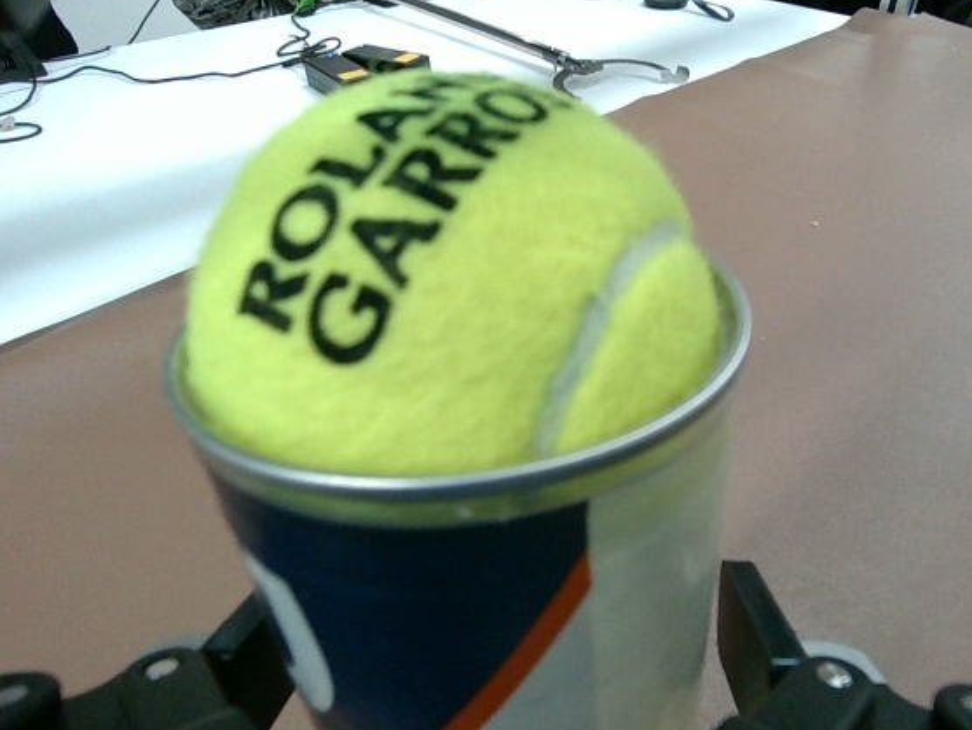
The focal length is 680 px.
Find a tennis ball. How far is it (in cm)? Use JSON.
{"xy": [451, 276], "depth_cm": 8.2}
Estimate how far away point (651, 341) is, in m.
0.09
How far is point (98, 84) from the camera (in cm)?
82.0
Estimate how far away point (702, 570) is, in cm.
11.9
